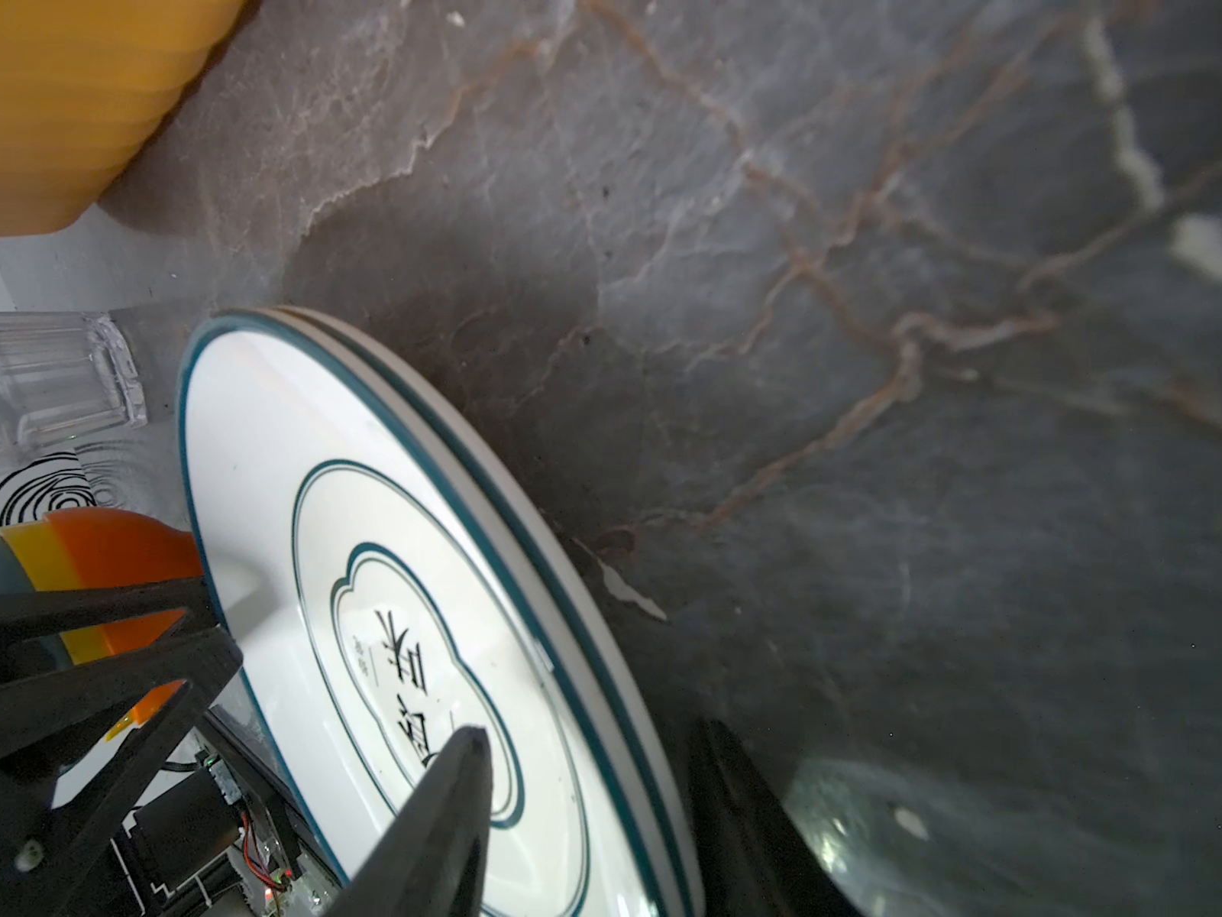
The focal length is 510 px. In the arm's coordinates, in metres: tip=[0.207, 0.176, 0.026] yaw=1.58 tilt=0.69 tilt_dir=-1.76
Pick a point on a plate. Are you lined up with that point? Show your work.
Plate: pixel (401, 622)
Where the gripper would land if it went straight down: (634, 687)
Offset right in the picture ≈ -0.071 m
Offset up in the picture ≈ -0.011 m (as if seen from straight overhead; perspective puts the point's pixel above the landing spot)
Picture right, in the arm's axes = (cos(yaw), sin(yaw)) = (cos(1.58), sin(1.58)) = (-0.009, 1.000)
Picture up, in the arm's axes = (-sin(yaw), cos(yaw)) = (-1.000, -0.009)
Move = offset right * picture right + offset up * picture up = -0.071 * (-0.009, 1.000) + (-0.011) * (-1.000, -0.009) = (0.012, -0.071) m
New position = tip + move = (0.207, 0.176) + (0.012, -0.071) = (0.219, 0.105) m
Length of the move = sqrt(0.012^2 + (-0.071)^2) = 0.072 m
Lined up (within 0.02 m)? 0.072 >= 0.02, so no
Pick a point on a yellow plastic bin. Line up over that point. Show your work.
Yellow plastic bin: pixel (19, 93)
Where the gripper would land if it went straight down: (634, 687)
Offset right in the picture ≈ -0.135 m
Offset up in the picture ≈ 0.112 m
Picture right, in the arm's axes = (cos(yaw), sin(yaw)) = (cos(1.58), sin(1.58)) = (-0.009, 1.000)
Picture up, in the arm's axes = (-sin(yaw), cos(yaw)) = (-1.000, -0.009)
Move = offset right * picture right + offset up * picture up = -0.135 * (-0.009, 1.000) + 0.112 * (-1.000, -0.009) = (-0.111, -0.136) m
New position = tip + move = (0.207, 0.176) + (-0.111, -0.136) = (0.096, 0.040) m
Length of the move = sqrt((-0.111)^2 + (-0.136)^2) = 0.176 m
Lined up before the move (within 0.02 m)? 0.176 >= 0.02, so no
